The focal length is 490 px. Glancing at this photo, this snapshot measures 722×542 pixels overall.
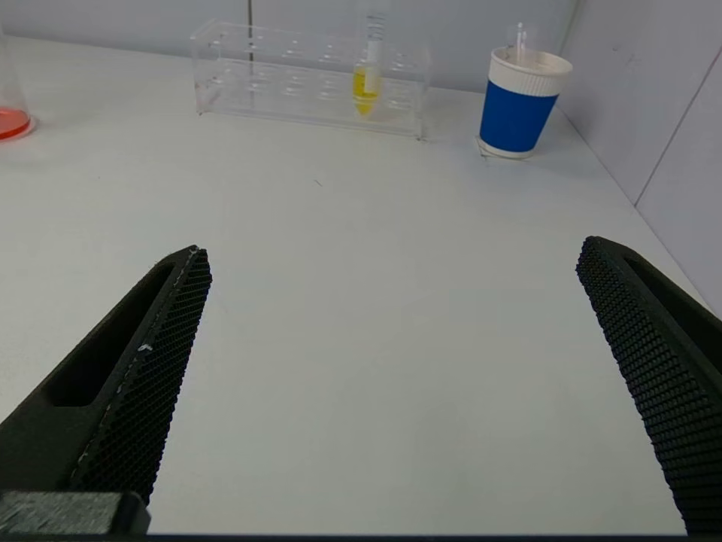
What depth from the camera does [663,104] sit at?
0.43m

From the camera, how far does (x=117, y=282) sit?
0.987ft

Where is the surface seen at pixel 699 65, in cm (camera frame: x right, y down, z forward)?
(26.6, -16.2, 38.6)

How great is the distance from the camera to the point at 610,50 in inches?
20.90

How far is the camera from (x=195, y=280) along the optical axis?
118 millimetres

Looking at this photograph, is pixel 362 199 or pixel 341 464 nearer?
pixel 341 464

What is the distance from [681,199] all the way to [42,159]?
1.716 feet

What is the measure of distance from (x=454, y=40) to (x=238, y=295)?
0.50m

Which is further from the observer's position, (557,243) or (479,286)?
(557,243)

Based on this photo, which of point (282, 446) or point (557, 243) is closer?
point (282, 446)

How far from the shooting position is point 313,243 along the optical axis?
0.36 metres

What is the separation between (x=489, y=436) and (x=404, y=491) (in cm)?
5.5

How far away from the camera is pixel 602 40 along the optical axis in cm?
54.8

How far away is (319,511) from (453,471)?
0.07 metres

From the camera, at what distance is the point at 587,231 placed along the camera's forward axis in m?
0.41

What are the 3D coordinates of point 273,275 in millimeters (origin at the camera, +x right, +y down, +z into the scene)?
(-58, 3, 324)

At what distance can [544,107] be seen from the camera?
469 mm

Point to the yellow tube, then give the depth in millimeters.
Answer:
[365,71], 491 millimeters
